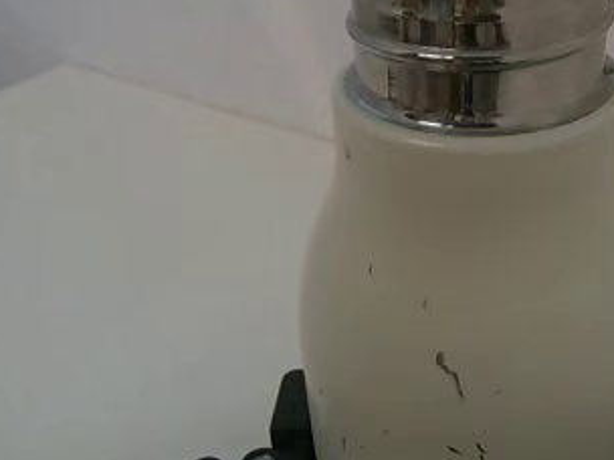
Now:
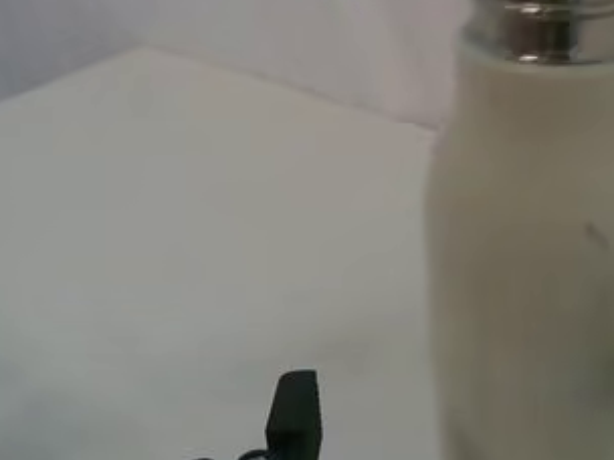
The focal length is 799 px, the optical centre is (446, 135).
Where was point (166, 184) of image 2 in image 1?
[68, 230]
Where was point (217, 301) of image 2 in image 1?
[110, 378]
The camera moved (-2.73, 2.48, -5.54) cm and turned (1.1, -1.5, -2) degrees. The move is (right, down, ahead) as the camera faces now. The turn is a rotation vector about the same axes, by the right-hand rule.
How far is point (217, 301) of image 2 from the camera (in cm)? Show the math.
In image 1: (110, 378)
Lens distortion: small
With the camera's turn undone = (110, 378) rotated by (-1.1, 1.5, 2) degrees = (124, 381)
Disparity in x = 124 − 217 = -93 px
Pixels from centre = 124 − 446 = -322 px
Depth = (focal length × move right − pixels from centre × move ahead) / disparity = (799 × (-2.73) − (-322) × (-5.54)) / (-93) = (-2181.27 − 1783.88) / (-93) = -3965.15 / (-93) = 42.6 cm
